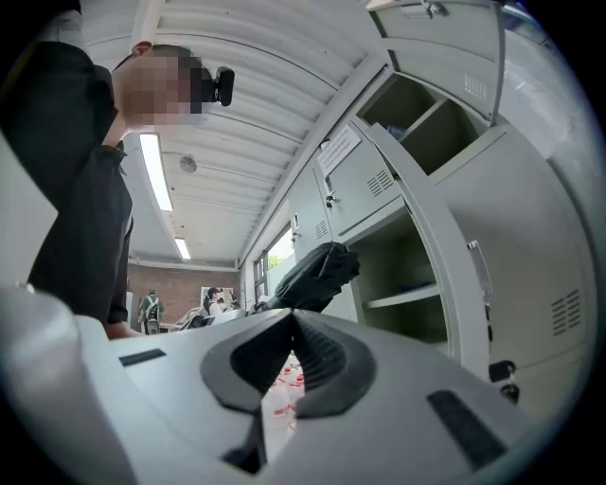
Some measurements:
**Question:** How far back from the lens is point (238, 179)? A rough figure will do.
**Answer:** 1.97 metres

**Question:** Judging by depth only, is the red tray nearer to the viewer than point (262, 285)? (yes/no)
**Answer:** can't see any red tray

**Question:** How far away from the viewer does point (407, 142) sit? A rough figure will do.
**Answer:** 0.36 metres

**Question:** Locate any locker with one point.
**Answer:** (417, 276)

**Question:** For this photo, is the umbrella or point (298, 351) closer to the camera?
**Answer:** point (298, 351)

